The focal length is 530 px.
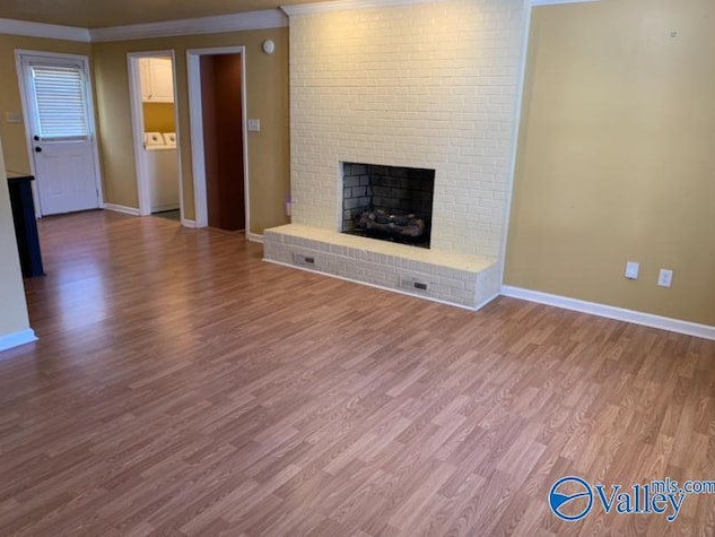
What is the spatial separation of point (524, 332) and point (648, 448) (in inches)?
50.0

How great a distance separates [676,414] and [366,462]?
159cm

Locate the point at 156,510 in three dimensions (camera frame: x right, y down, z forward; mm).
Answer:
(-716, 860, 1902)

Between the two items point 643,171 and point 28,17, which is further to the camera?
point 28,17

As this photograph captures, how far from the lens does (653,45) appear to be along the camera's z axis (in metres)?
3.36

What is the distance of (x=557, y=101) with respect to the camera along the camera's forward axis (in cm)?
375

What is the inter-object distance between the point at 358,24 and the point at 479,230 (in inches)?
77.8

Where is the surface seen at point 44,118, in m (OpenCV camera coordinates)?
(-3.77, -1.81, 6.45)

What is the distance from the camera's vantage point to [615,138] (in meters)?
3.59

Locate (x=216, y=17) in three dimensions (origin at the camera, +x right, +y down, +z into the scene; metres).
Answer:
(-1.42, -2.52, 5.37)

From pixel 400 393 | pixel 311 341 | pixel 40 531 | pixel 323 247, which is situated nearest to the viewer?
pixel 40 531

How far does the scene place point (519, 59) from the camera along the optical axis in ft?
12.4

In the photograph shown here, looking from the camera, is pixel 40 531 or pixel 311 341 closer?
pixel 40 531

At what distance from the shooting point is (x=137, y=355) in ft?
10.1

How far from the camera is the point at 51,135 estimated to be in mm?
6535

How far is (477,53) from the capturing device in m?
3.90

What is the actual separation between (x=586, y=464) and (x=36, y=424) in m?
2.40

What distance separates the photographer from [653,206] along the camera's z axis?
11.6ft

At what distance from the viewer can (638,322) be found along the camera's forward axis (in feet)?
12.3

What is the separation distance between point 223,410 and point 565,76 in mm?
3096

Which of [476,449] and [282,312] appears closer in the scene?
[476,449]

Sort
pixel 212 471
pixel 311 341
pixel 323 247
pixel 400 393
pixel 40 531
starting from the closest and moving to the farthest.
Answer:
pixel 40 531
pixel 212 471
pixel 400 393
pixel 311 341
pixel 323 247

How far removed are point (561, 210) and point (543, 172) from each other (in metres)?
0.31
